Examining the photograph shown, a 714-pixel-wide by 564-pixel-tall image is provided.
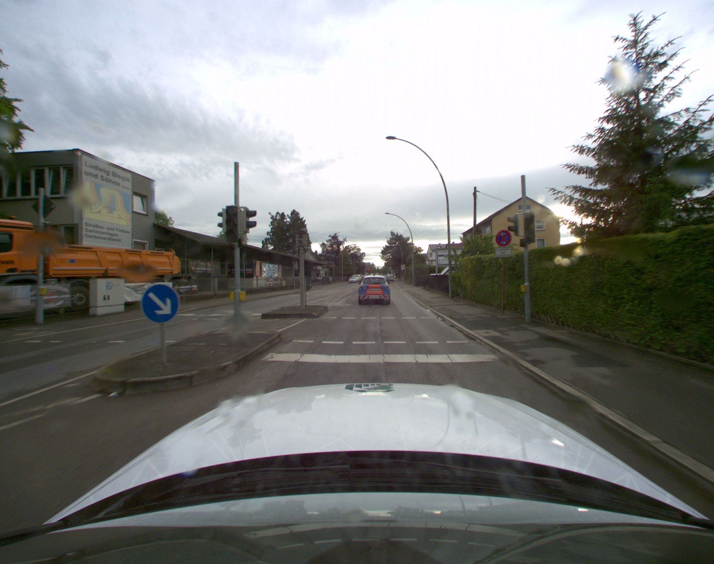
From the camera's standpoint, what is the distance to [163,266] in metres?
16.4

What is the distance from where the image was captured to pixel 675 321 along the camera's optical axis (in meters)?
4.47

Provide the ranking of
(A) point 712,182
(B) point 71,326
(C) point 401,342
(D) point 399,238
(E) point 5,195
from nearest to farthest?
(C) point 401,342 → (A) point 712,182 → (B) point 71,326 → (E) point 5,195 → (D) point 399,238

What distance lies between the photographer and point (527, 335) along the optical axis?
675 cm

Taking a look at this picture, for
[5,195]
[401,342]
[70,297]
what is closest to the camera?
[401,342]

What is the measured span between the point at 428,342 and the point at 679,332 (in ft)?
13.4

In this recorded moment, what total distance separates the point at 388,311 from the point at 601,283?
25.1 feet

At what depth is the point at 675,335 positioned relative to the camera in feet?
14.7

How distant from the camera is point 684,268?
167 inches

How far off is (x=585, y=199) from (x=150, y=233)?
81.3 feet

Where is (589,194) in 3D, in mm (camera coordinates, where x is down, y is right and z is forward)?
(-3180, 8528, 10443)

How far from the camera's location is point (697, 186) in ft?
24.6

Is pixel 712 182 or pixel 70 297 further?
pixel 70 297

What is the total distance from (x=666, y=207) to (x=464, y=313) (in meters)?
6.36

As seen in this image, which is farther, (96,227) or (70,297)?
(96,227)

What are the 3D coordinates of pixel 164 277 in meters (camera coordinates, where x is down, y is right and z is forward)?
(-0.27, -10.69, 16.67)

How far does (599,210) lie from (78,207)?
23998mm

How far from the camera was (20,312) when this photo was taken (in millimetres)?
9351

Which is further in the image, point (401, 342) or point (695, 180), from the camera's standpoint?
point (695, 180)

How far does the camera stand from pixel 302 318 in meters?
10.6

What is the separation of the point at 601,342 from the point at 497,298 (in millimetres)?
5228

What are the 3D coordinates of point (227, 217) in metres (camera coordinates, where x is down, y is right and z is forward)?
(-1.55, -3.15, 7.23)

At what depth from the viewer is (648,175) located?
7225 mm
